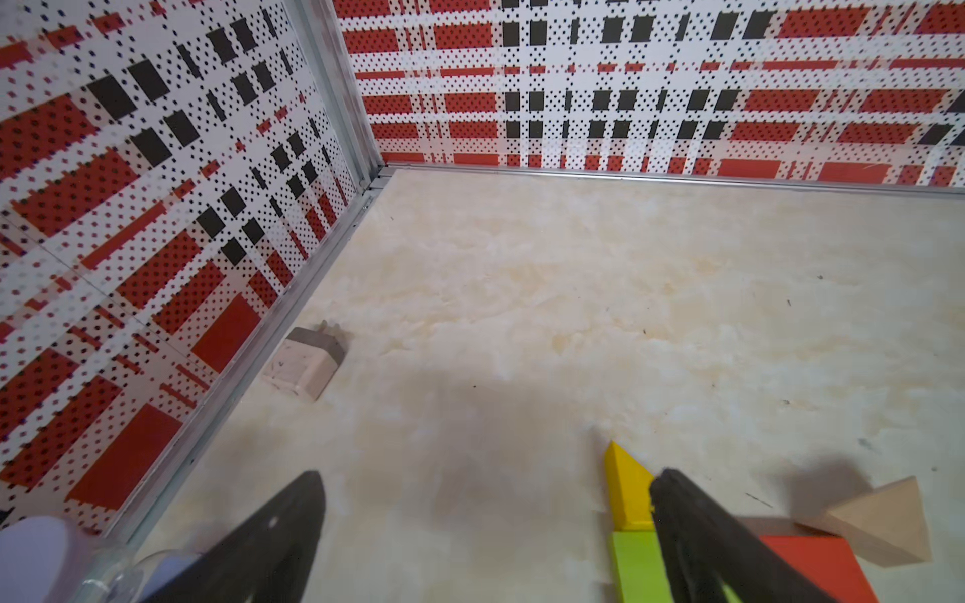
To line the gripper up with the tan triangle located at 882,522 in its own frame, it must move 80 mm down.
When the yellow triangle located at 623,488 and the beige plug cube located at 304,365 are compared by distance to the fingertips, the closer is the yellow triangle.
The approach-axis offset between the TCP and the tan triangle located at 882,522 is 40 mm.
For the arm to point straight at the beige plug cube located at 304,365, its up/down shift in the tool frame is 69 mm down.
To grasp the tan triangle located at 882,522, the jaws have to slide right.
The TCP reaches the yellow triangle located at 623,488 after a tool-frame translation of 74 mm right, 83 mm down and 60 mm forward.
